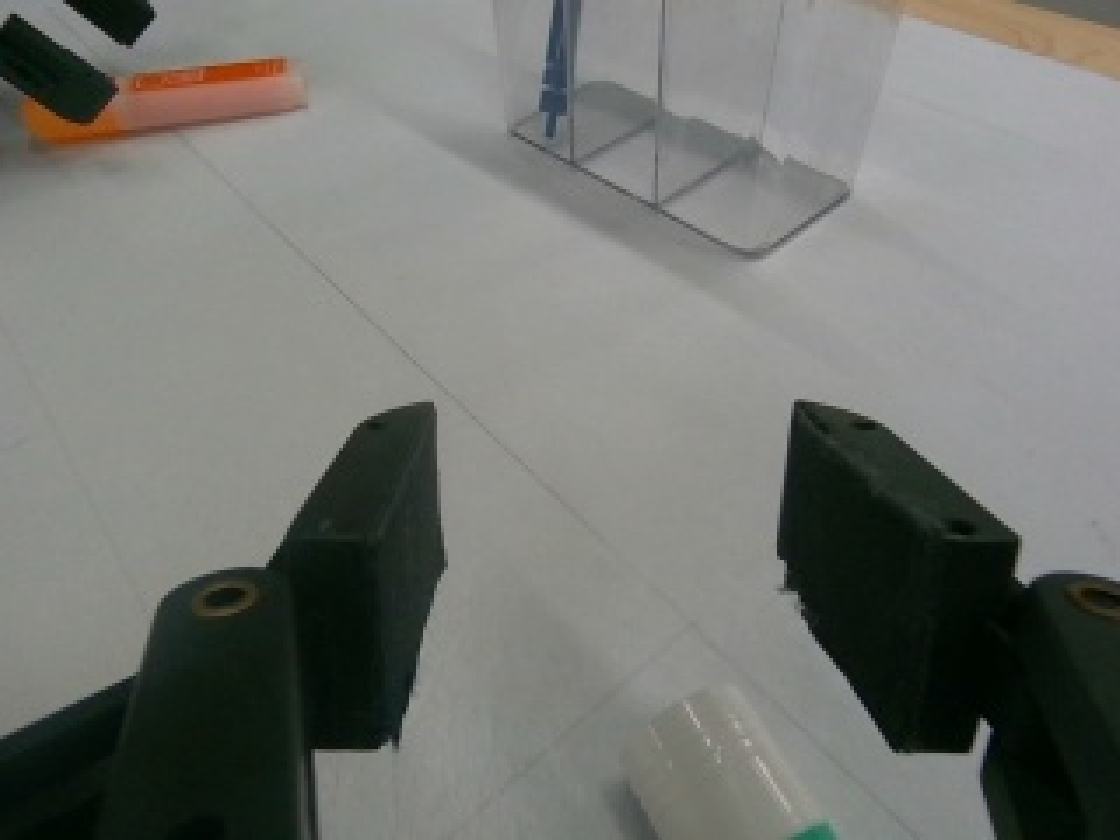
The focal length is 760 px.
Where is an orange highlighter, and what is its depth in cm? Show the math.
Position in the image: (222, 92)
Endpoints: (27, 121), (304, 78)
Apparent size = √((304 - 27)² + (121 - 78)²) = 280 px
True size ≈ 11.5 cm
Depth = focal length × true size / apparent size = 760 × 11.5 / 280 = 31.2 cm
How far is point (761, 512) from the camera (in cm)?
18.3
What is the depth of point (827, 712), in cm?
15.1
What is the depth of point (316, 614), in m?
0.07
